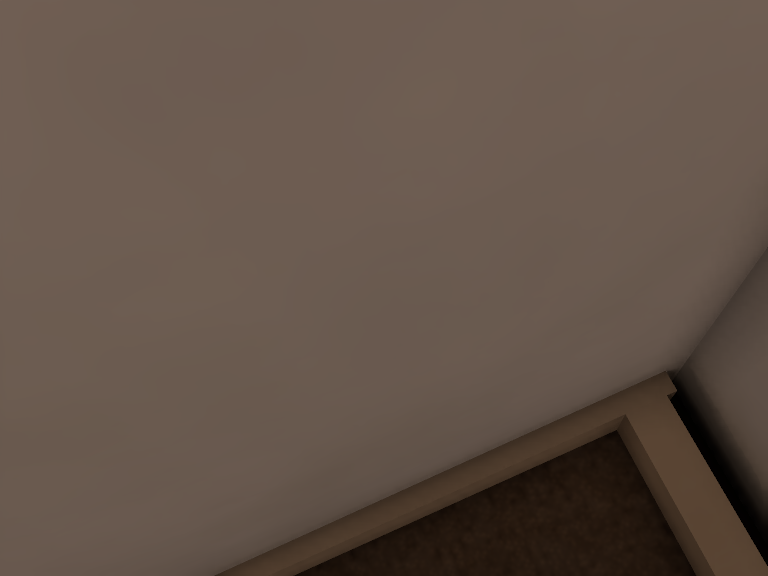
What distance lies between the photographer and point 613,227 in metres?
0.282

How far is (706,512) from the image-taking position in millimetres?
598

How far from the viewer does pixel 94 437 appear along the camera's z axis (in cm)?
26.3

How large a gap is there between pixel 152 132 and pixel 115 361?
0.101 meters

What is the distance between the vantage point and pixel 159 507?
383 millimetres

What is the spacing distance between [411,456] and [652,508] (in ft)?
0.978

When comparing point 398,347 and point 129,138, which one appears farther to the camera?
point 398,347

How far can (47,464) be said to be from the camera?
0.881 ft

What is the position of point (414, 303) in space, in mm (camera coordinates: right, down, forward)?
(12, 6, 270)

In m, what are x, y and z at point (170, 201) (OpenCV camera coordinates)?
(-0.048, -0.019, 0.161)

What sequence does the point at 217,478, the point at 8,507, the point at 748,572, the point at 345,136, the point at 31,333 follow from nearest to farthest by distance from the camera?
the point at 345,136 < the point at 31,333 < the point at 8,507 < the point at 217,478 < the point at 748,572

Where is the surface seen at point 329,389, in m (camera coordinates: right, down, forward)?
(-0.024, 0.045, 0.321)

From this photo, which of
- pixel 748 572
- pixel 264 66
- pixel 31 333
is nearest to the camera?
pixel 264 66

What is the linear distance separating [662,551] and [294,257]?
1.998ft

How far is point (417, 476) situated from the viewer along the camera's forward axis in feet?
2.043

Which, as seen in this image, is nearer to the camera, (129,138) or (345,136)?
(129,138)

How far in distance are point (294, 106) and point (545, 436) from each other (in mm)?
551

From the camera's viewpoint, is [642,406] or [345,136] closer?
[345,136]

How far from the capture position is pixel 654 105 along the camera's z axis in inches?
8.20

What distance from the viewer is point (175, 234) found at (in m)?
0.172

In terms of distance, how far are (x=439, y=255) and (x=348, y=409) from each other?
143mm

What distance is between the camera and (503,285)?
291 mm

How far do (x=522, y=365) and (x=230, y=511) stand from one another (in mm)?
208
